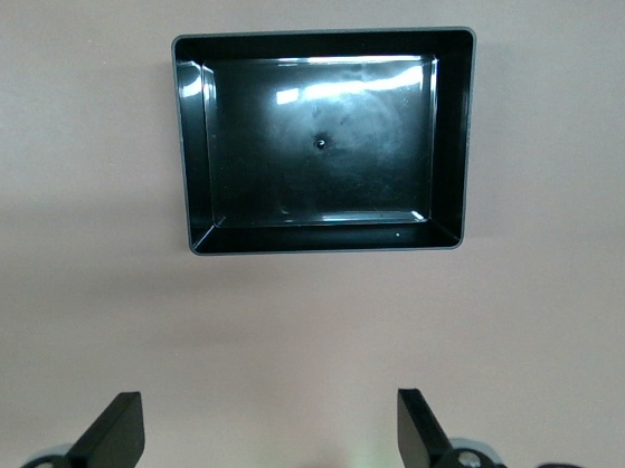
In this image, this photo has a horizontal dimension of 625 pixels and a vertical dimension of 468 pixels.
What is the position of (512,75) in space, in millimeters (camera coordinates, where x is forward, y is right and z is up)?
(562, 256, 203)

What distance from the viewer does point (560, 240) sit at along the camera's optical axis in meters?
0.61

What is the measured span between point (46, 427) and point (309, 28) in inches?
28.24

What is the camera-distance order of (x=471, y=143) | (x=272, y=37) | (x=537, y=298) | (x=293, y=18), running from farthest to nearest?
(x=537, y=298)
(x=471, y=143)
(x=293, y=18)
(x=272, y=37)

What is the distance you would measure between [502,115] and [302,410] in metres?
0.52

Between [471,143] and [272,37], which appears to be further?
[471,143]

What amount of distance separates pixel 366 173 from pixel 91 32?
39.4 centimetres

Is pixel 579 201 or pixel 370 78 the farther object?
pixel 579 201

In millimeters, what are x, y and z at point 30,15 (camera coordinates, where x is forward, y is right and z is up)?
(529, -352, 274)

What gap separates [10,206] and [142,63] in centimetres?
27.2

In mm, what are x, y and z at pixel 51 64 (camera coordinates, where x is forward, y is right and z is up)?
(542, -334, 218)

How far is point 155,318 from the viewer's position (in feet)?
2.06

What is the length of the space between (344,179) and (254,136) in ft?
0.44

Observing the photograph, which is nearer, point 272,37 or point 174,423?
point 272,37

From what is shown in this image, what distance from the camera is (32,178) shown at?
1.886 feet

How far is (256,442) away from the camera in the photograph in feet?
2.24

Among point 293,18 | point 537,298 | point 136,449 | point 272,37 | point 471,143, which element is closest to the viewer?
point 136,449

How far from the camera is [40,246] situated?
23.51 inches

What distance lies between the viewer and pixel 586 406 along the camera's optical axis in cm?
67.7

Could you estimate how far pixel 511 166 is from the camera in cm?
58.9

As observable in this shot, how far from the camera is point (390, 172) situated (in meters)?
0.59

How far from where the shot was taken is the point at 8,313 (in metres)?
0.62

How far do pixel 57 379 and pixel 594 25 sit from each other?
2.932 feet
